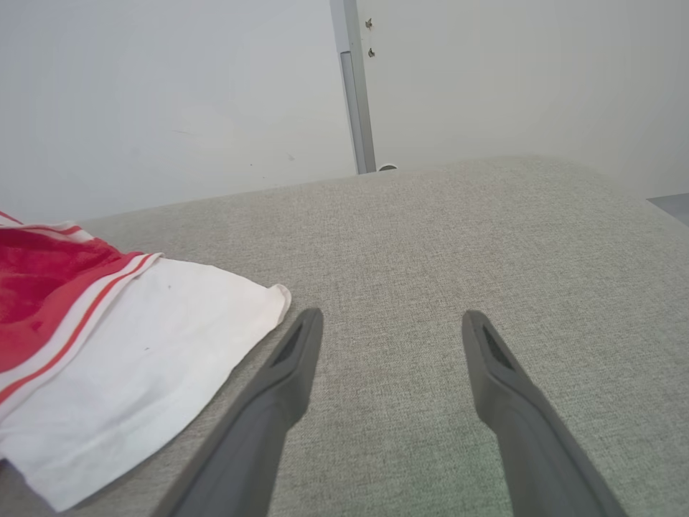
Input: Estimate the distance between the camera and the pale wall seen at [143, 94].
Output: 50.9 cm
Input: Taking depth into account, what's the distance between the point at [433, 131] and the pale wall seen at [143, 94]?
Output: 43.4 cm
Input: Next, the distance between the point at [665, 219] and the point at [359, 258].
Output: 24.8 cm
Input: Is the point at [223, 181] more remote from the camera than the point at [34, 450]?
Output: yes
Input: Need depth of the point at [433, 131] from the camera.
Output: 58.4 cm
Input: How far are the point at [621, 43] and the point at [34, 450] from each other?
Output: 79.5 cm
